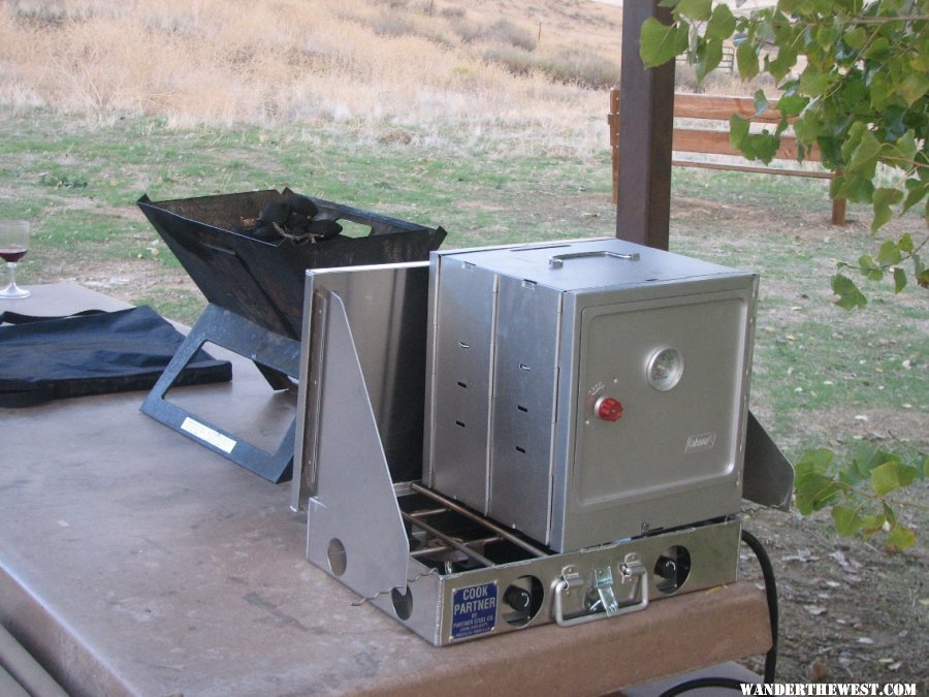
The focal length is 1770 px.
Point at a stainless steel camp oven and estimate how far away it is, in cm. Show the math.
Location: (587, 388)
Opposite edges: (429, 370), (745, 407)
Size in pixels = √((745 - 429)² + (407 - 370)²) = 318 px
Actual size ≈ 35.8 cm
Distance = focal length · actual size / size in pixels = 1770 · 35.8 / 318 = 199.3 cm
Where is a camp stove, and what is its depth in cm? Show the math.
Location: (526, 434)
Opposite edges: (295, 458), (745, 409)
Size in pixels = √((745 - 295)² + (458 - 409)²) = 453 px
Actual size ≈ 51.5 cm
Distance = focal length · actual size / size in pixels = 1770 · 51.5 / 453 = 201.2 cm
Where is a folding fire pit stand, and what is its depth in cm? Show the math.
Location: (260, 296)
Opposite edges: (180, 431), (318, 199)
Size in pixels = √((318 - 180)² + (431 - 199)²) = 270 px
Actual size ≈ 39.1 cm
Distance = focal length · actual size / size in pixels = 1770 · 39.1 / 270 = 256.3 cm
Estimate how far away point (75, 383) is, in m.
2.850
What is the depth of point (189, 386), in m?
2.920
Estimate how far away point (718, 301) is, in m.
2.009
